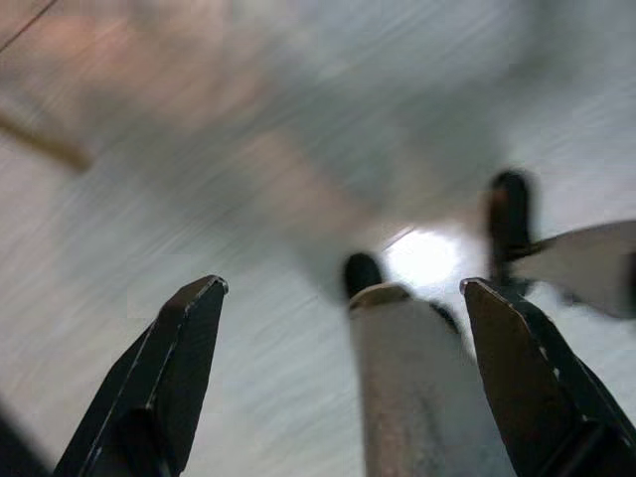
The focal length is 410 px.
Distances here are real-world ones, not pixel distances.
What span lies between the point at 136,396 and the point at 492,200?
0.655 metres

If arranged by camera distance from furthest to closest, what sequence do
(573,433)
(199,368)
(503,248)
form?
1. (503,248)
2. (199,368)
3. (573,433)

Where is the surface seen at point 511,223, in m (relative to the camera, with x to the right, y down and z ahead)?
(0.288, -0.025, 0.620)

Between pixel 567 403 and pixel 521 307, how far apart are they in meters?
0.023

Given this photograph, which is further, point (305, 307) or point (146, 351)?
point (305, 307)

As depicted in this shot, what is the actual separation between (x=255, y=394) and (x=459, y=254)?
405 millimetres

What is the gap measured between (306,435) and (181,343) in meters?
0.693

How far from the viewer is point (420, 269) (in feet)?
2.136

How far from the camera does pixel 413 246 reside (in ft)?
2.127

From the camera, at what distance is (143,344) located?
76mm

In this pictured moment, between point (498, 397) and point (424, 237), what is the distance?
1.865 feet

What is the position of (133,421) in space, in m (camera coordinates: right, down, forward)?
(-0.030, 0.029, 0.066)

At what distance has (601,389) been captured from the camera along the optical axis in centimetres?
7.1

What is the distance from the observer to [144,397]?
6.7 centimetres

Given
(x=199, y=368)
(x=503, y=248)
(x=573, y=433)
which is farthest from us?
(x=503, y=248)

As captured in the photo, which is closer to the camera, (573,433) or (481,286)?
(573,433)

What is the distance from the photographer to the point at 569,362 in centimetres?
7.4

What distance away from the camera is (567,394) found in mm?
69

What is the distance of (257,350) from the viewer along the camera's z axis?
67.6 cm

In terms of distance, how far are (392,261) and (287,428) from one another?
0.335 meters

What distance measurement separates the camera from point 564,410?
6.9 centimetres

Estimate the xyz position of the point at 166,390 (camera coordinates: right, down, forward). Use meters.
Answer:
(-0.027, 0.027, 0.072)
